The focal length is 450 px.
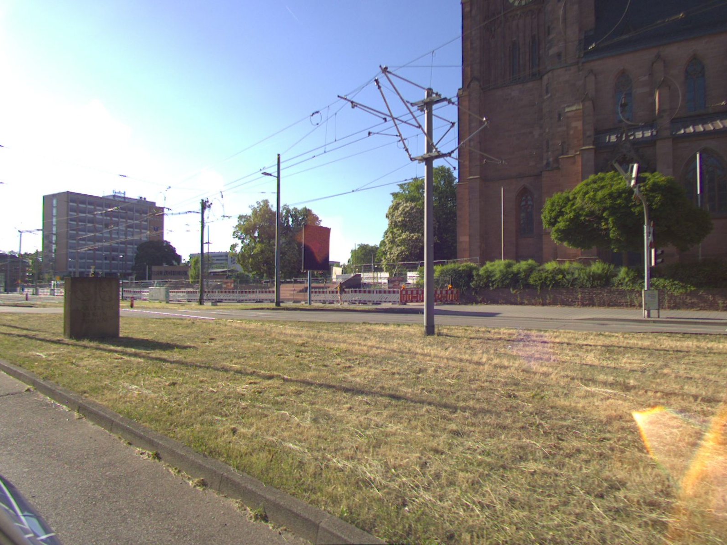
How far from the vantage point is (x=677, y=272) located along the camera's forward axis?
80.1 feet

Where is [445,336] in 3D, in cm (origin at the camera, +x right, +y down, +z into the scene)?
(246, 187, 1358)

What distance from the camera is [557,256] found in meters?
40.3

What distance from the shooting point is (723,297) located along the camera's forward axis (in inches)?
894

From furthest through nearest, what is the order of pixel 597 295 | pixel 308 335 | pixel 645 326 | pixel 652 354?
pixel 597 295 → pixel 645 326 → pixel 308 335 → pixel 652 354

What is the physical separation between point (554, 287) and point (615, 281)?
3408mm

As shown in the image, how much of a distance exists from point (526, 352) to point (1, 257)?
1844 inches

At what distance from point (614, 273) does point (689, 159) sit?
1235 centimetres

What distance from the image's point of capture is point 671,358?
29.2 ft

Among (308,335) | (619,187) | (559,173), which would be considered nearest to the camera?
(308,335)

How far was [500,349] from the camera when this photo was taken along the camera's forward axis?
35.3ft

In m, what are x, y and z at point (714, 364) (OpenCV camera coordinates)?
(6.31, 1.61, 8.07)

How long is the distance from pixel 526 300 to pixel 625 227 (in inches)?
281

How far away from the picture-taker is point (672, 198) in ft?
74.3

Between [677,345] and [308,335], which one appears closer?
[677,345]

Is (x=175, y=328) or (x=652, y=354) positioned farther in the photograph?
(x=175, y=328)

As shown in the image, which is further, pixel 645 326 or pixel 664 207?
pixel 664 207

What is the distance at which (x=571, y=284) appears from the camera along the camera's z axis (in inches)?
1092

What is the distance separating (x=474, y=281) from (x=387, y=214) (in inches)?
1395

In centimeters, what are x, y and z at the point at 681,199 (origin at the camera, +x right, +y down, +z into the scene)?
(1611, -358, 2278)

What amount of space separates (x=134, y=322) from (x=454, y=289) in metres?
20.9

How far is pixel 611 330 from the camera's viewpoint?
15.1 meters

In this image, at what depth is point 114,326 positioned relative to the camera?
12.6 meters
